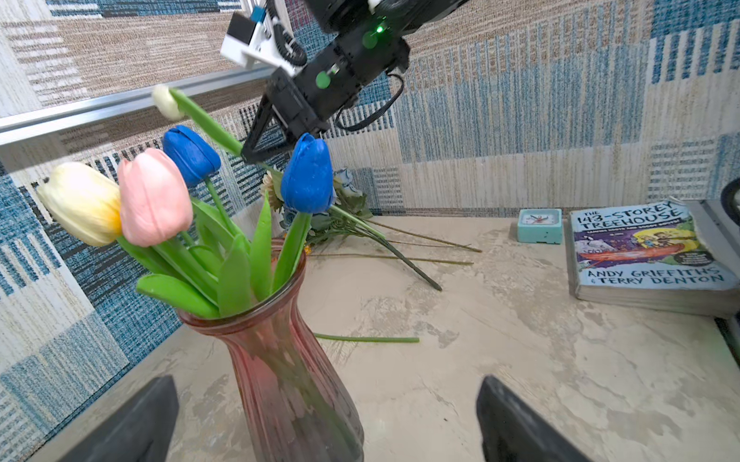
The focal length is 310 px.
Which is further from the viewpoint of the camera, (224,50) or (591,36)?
(591,36)

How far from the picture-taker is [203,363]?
464 mm

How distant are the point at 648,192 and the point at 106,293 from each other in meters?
0.93

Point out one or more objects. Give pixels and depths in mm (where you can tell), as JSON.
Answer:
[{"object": "reddish ribbed glass vase", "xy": [295, 380]}, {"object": "book", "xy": [648, 254], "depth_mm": 459}]

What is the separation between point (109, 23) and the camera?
0.45 metres

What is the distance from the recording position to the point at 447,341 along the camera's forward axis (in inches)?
16.84

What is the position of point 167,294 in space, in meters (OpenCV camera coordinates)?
(-0.113, 0.033, 0.162)

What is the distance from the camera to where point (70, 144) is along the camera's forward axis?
420mm

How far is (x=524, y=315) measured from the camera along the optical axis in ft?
1.45

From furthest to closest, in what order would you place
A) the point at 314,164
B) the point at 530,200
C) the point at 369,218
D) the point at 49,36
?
1. the point at 369,218
2. the point at 530,200
3. the point at 49,36
4. the point at 314,164

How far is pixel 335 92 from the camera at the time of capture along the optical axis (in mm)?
319

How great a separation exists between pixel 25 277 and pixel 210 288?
0.45 m

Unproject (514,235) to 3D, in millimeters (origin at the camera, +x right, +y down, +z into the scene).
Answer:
(248, 6, 600)

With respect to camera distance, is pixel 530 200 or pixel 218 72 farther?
pixel 530 200

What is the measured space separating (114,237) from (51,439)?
477 mm

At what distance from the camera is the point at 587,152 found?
60.6 cm

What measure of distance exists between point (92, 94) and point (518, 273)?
722mm

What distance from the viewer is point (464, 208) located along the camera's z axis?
2.469 feet
